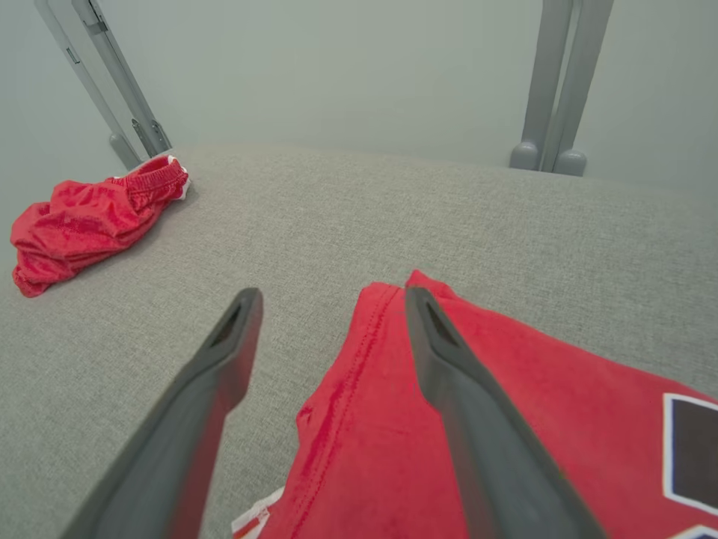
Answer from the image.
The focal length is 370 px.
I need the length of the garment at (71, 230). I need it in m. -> It's 0.187 meters long.
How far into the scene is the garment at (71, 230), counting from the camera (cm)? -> Roughly 35.4 centimeters from the viewpoint.
